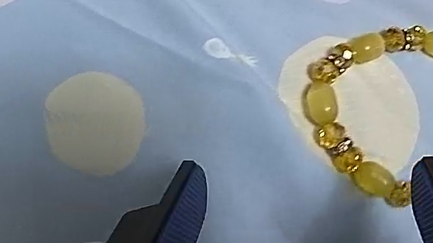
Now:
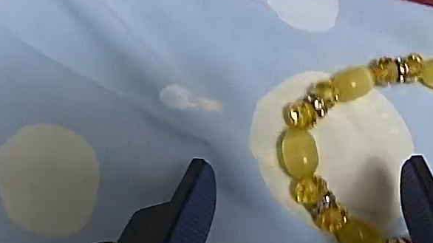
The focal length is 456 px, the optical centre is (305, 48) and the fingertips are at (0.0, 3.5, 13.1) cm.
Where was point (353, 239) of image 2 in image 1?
[367, 180]
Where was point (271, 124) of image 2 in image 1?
[297, 78]
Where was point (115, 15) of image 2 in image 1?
out of view
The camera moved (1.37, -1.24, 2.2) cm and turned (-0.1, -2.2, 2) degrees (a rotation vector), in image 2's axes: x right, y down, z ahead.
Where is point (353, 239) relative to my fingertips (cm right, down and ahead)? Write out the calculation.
In image 1: (367, 180)
Lens distortion: too large to triangulate
Estimated depth ≈ 12.2 cm
Right of the camera ≈ 1.4 cm
Down from the camera ≈ 5.5 cm
Offset = (right, down, depth) − fingertips = (1.4, 5.5, 12.2) − (0.0, 3.5, 13.1) = (1.4, 2.0, -0.9) cm
Is that point where the fingertips would close? maybe
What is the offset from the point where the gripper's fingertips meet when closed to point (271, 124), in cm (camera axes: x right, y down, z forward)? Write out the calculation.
In image 1: (297, 78)
Lens distortion: small
With the camera's turn undone = (297, 78) rotated by (0.1, 2.2, -2) degrees = (316, 77)
Parallax in y = 77 − 124 = -47 px
Pixels from centre = 77 − 48 = 29 px
Depth = (focal length × move down − pixels from centre × move ahead) / parallax = (456 × (-1.24) − 29 × 2.2) / (-47) = (-565.44 − 63.8) / (-47) = -629.24 / (-47) = 13.4 cm
Right of the camera = (x − centre x) × depth / focal length = (271 − 305) × 13.4 / 456 = -1.0 cm
Down from the camera = (y − centre y) × depth / focal length = (124 − 48) × 13.4 / 456 = 2.2 cm
Offset = (right, down, depth) − fingertips = (-1.0, 2.2, 13.4) − (0.0, 3.5, 13.1) = (-1.0, -1.3, 0.3) cm
Is that point where the fingertips would close? maybe
